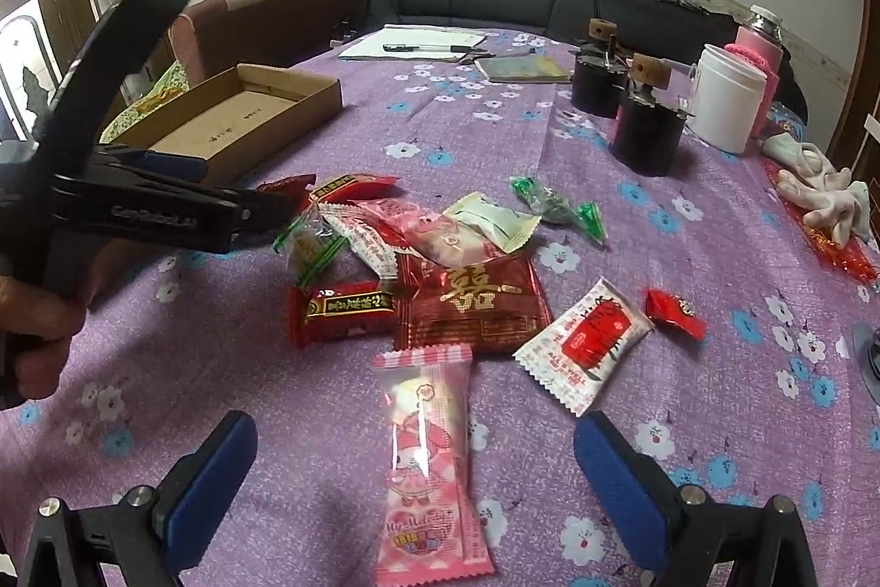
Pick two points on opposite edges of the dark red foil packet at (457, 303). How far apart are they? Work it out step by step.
Actual span ≈ 7.1 cm
Opposite edges: (396, 303), (547, 303)
Span in pixels = 547 − 396 = 151 px
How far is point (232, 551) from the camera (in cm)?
11.6
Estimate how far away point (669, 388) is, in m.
0.147
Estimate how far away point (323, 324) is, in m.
0.170
